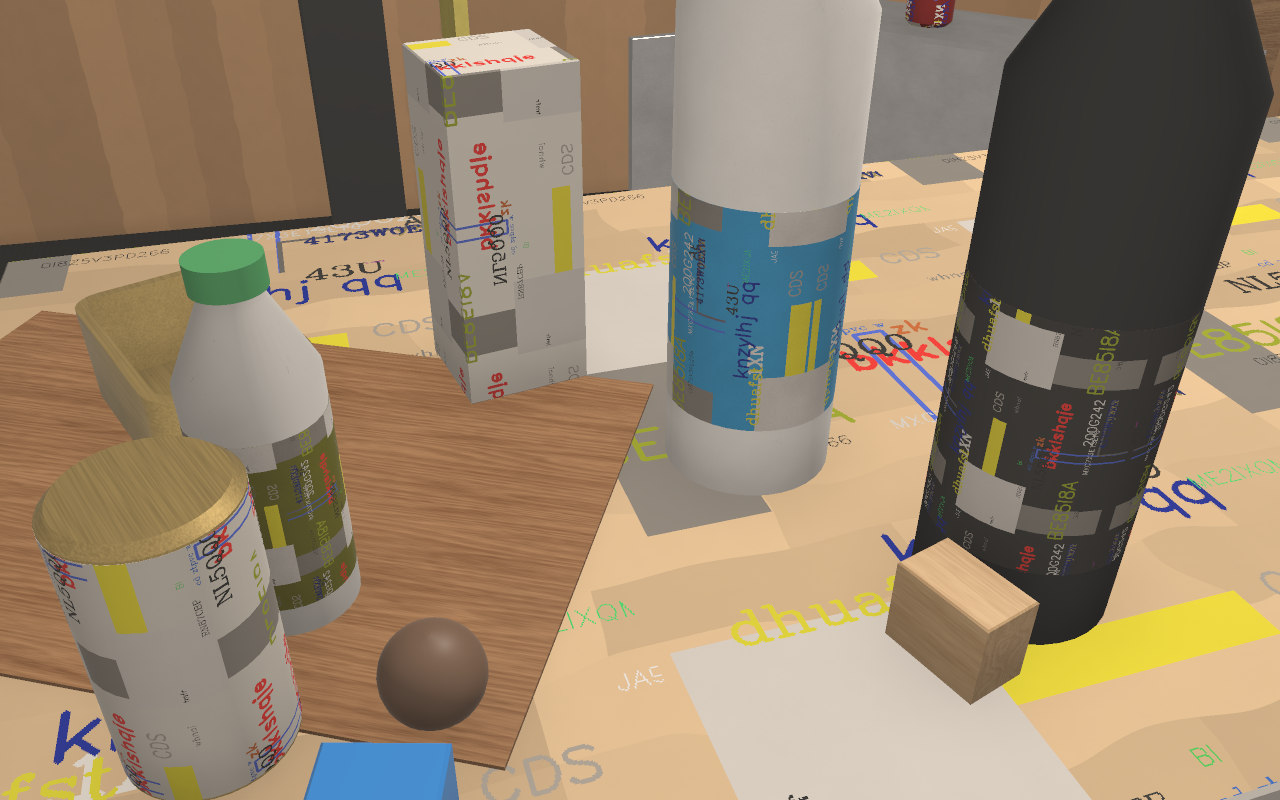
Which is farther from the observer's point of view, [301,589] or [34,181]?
[34,181]

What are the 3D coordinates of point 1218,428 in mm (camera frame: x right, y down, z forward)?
(326, 16, 609)

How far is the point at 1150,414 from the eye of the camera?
40.9 centimetres

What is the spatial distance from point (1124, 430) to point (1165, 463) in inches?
7.88

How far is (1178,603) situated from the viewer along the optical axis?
49.0cm

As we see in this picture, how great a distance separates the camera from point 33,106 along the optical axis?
9.221 ft

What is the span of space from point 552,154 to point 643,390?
14.9 cm

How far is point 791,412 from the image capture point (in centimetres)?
53.0

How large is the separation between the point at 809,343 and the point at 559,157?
0.551ft

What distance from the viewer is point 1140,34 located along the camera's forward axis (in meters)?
0.34

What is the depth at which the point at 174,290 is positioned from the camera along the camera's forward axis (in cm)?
63.5

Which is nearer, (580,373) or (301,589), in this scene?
(301,589)

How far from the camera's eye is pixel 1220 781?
40.9cm

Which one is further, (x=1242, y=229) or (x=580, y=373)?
(x=1242, y=229)

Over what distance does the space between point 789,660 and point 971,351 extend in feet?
0.49

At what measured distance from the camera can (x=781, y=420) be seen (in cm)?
53.1

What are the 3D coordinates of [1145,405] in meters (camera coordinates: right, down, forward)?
(0.189, 0.002, 0.405)
